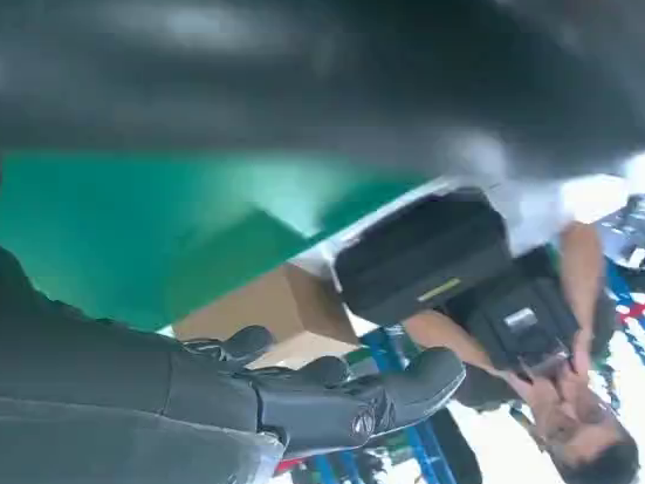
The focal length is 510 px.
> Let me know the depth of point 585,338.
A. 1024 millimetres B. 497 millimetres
A
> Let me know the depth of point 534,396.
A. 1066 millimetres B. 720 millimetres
A
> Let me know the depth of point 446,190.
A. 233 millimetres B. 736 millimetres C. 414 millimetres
B
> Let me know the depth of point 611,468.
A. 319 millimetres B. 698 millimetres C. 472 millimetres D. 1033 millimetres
D
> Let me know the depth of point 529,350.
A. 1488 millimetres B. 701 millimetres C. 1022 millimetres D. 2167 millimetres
C
